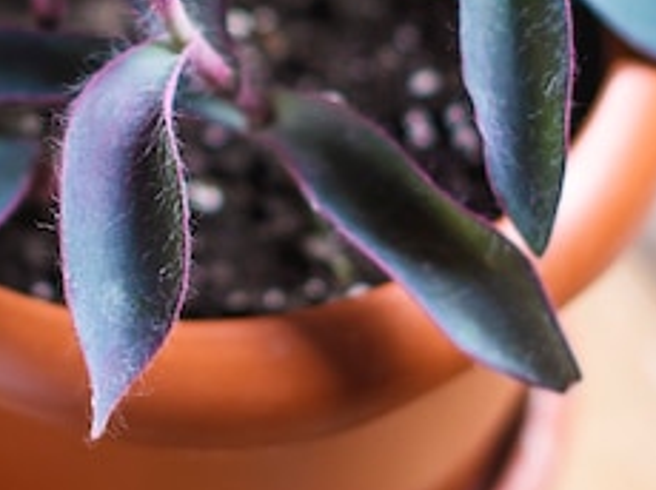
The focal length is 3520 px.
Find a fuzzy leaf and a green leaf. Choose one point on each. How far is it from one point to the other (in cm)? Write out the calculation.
Fuzzy leaf: at (124, 220), depth ≈ 51.6 cm
Green leaf: at (514, 44), depth ≈ 53.1 cm
Difference across the image ≈ 6.4 cm
Depth difference = 53.1 - 51.6 = 1.5 cm
Distance = √(difference across the image² + depth difference²) = √(6.4² + 1.5²) = 6.6 cm
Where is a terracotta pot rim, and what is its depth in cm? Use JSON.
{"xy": [203, 348], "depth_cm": 55.3}
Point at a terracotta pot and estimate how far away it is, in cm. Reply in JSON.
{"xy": [223, 400], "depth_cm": 55.3}
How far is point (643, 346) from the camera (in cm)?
70.1
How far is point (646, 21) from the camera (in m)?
0.575
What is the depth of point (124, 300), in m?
0.512
